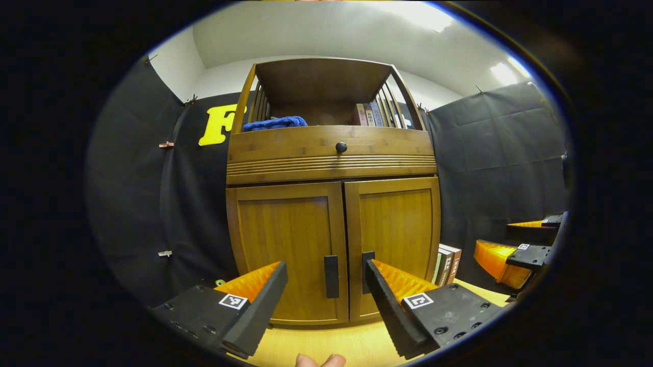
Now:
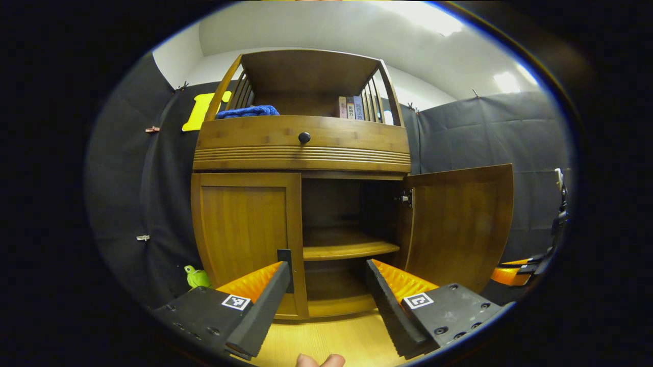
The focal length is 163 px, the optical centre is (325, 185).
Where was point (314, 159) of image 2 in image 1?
[352, 167]
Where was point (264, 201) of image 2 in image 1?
[306, 211]
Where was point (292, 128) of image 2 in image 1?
[326, 138]
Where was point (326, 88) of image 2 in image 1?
[341, 96]
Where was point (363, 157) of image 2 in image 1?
[395, 162]
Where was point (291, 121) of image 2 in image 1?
[323, 131]
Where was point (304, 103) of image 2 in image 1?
[322, 112]
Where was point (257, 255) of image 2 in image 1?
[300, 265]
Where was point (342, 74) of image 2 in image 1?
[356, 81]
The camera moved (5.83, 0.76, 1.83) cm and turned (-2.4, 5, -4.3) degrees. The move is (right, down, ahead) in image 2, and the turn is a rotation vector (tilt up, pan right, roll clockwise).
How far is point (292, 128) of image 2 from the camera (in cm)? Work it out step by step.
Match in image 1: (326, 138)
Lens distortion: too large to triangulate
Estimated depth: about 36.0 cm
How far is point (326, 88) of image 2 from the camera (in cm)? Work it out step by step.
Match in image 1: (341, 96)
Lens distortion: too large to triangulate
Estimated depth: about 72.0 cm
